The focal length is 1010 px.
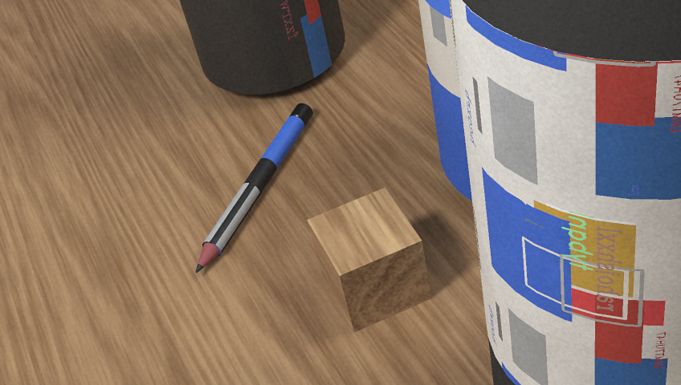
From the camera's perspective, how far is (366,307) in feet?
1.047

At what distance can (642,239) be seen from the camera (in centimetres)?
19.0

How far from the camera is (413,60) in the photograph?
1.387 feet

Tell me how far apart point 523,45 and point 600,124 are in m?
0.019

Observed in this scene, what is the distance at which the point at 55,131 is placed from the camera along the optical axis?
1.410 ft

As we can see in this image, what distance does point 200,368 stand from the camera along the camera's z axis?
32.5cm

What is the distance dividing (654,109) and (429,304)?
16.8cm

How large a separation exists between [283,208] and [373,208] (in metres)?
0.057

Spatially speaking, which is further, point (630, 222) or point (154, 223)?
point (154, 223)

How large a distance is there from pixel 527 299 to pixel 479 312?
0.101 meters

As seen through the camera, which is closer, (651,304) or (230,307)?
(651,304)

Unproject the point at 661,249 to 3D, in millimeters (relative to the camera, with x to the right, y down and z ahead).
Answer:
(61, 11, 191)

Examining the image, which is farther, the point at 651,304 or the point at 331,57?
the point at 331,57

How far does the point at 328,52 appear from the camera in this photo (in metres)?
0.415

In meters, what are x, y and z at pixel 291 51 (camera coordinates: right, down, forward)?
(-0.020, -0.056, 0.402)

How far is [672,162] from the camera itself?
17.6 centimetres

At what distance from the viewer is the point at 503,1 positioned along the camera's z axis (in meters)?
0.169
